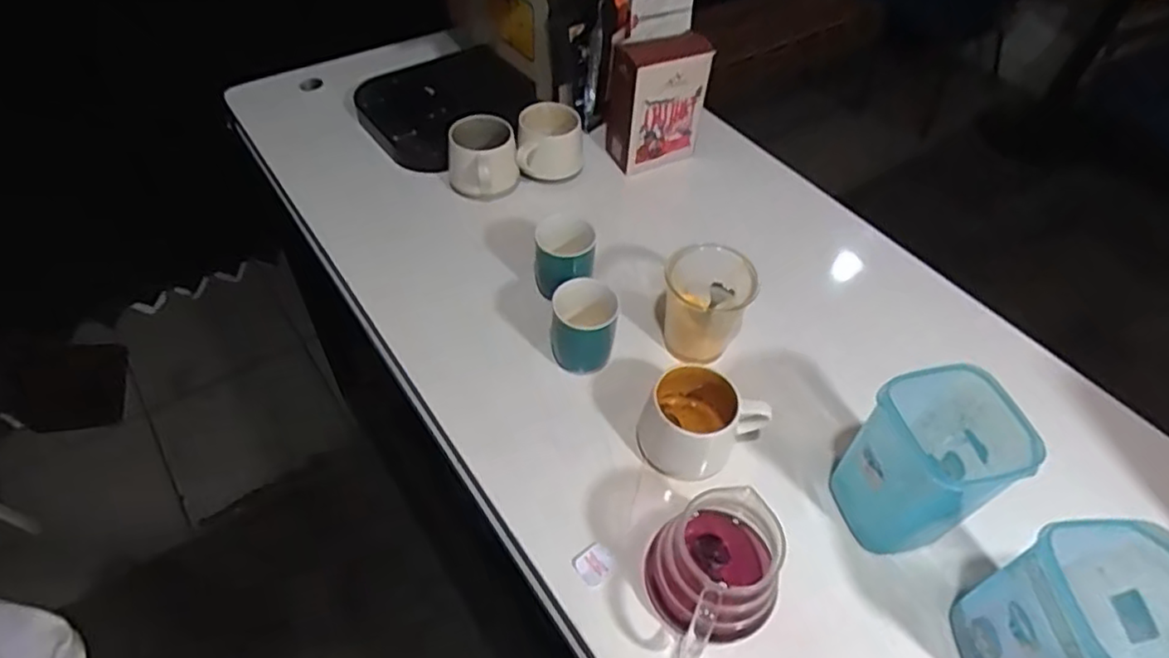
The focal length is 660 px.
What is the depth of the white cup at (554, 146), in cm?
85.0
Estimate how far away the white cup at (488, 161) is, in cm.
82.0
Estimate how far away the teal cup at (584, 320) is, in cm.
67.0
